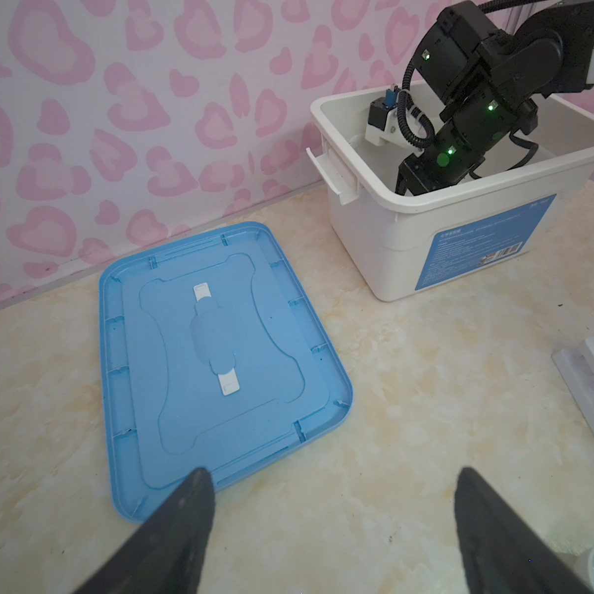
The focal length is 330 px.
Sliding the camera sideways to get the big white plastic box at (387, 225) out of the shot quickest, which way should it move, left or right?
left
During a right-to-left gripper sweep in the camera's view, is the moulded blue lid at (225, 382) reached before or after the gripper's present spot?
after
